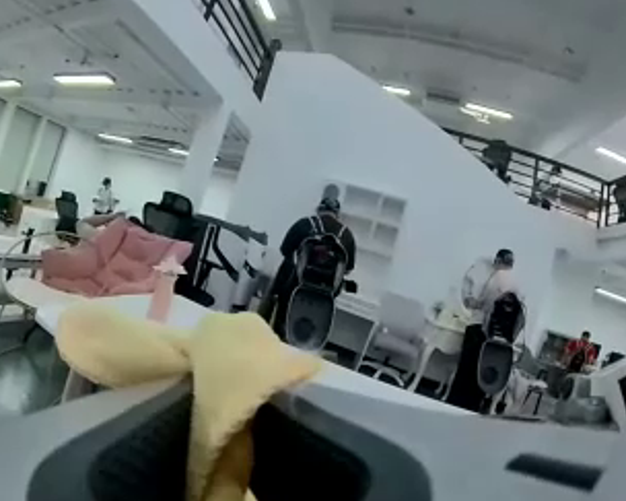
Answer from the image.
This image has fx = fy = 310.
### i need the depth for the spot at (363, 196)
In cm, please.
about 364.6 centimetres

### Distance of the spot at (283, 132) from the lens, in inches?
about 153.3 inches

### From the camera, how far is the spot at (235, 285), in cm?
about 289.1 centimetres

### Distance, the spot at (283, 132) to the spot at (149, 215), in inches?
about 93.1 inches

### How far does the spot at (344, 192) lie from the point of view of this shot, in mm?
about 3670 millimetres

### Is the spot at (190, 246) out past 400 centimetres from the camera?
no

